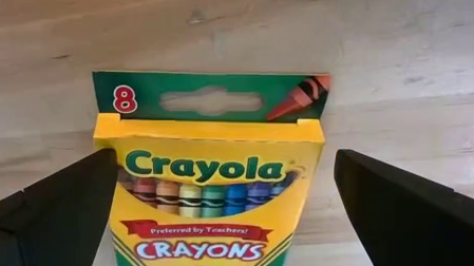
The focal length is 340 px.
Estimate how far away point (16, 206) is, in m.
0.067
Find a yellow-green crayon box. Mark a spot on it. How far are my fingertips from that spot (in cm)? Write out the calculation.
Where the fingertips would meet: at (226, 163), depth ≈ 11.0 cm
Yellow-green crayon box: at (219, 164), depth ≈ 10.3 cm
Ahead = object depth − fingertip depth = 10.3 − 11.0 = -0.7 cm
Right of the fingertips ≈ -0.3 cm
Down from the fingertips ≈ -0.1 cm
Total distance = √(ahead² + right² + down²) = √((-0.7)² + (-0.3)² + (-0.1)²) = 0.8 cm
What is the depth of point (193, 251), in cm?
12.5
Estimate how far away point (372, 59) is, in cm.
9.5
